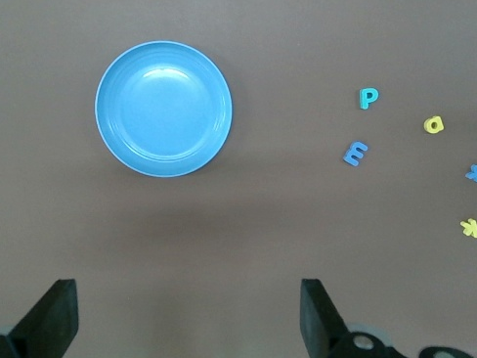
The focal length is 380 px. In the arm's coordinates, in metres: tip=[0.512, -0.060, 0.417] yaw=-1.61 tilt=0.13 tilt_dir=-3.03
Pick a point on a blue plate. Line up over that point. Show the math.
Blue plate: pixel (164, 110)
Where the gripper would land: (201, 126)
Error right in the picture ~ -0.055 m
Error up in the picture ~ 0.027 m
Picture right, in the arm's axes = (cos(yaw), sin(yaw)) = (cos(-1.61), sin(-1.61)) = (-0.039, -0.999)
Picture up, in the arm's axes = (-sin(yaw), cos(yaw)) = (0.999, -0.039)
Move = error right * picture right + error up * picture up = -0.055 * (-0.039, -0.999) + 0.027 * (0.999, -0.039) = (0.029, 0.054) m
Goal = tip + move = (0.512, -0.060) + (0.029, 0.054) = (0.541, -0.006) m
Distance to move = sqrt(0.029**2 + 0.054**2) = 0.061 m
Lined up before the move (within 0.02 m)? 0.061 >= 0.02, so no
